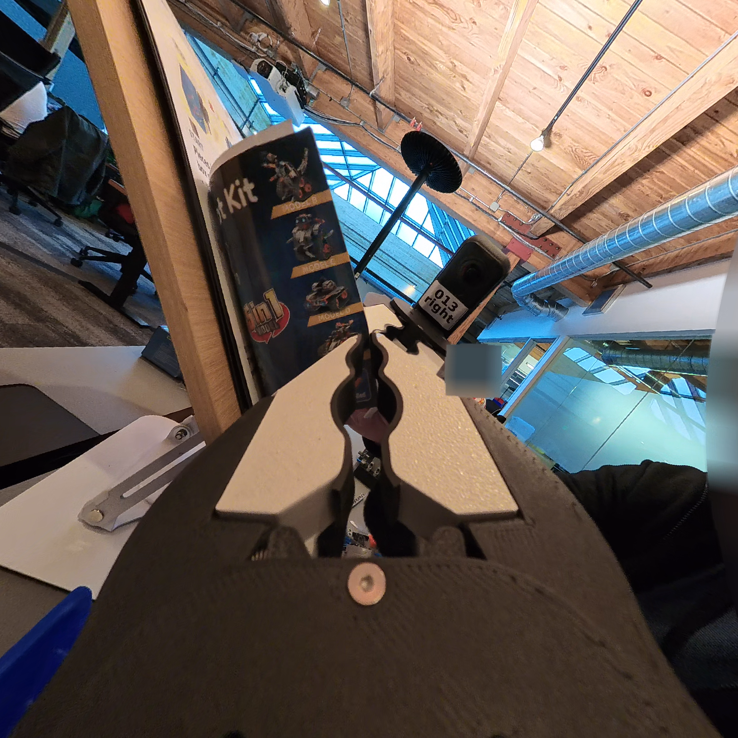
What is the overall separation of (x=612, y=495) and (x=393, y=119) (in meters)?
5.191

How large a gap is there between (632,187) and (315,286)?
414.1 cm

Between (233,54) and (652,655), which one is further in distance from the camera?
(233,54)

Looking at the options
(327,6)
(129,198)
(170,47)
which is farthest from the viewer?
(327,6)

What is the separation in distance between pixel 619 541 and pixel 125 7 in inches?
25.66

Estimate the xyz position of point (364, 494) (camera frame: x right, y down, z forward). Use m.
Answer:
(-0.007, 0.230, 0.566)

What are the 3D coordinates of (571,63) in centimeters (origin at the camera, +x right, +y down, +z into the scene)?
(154.6, -233.0, 236.5)

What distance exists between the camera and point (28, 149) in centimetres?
245.3

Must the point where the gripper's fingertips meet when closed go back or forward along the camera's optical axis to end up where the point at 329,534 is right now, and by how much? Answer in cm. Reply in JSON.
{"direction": "forward", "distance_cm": 22.8}

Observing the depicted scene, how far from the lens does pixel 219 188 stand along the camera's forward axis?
136mm

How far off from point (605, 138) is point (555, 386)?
2.568 m

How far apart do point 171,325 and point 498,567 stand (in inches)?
5.01

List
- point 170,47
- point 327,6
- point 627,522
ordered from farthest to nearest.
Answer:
point 327,6 → point 627,522 → point 170,47

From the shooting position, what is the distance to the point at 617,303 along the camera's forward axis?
368.4 cm

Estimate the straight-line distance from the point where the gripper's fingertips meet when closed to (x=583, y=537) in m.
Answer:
0.112

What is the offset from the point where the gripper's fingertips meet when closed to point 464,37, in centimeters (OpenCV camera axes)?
(82.6, -286.7, 253.8)

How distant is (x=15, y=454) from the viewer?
258mm

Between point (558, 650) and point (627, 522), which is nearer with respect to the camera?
point (558, 650)

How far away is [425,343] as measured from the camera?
24.1 cm

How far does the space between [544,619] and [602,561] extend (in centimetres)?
1.9

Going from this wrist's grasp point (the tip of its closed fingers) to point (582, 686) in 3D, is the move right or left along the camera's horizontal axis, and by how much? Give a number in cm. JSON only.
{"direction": "right", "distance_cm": 2.7}

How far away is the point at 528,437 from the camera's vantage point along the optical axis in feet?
12.599

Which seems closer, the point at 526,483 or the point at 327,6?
the point at 526,483

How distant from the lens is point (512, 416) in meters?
4.450

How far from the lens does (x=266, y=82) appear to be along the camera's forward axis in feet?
12.148

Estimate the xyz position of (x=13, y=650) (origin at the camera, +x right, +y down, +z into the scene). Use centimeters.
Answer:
(-11.9, 9.4, 10.3)

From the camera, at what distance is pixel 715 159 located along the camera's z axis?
231.0cm
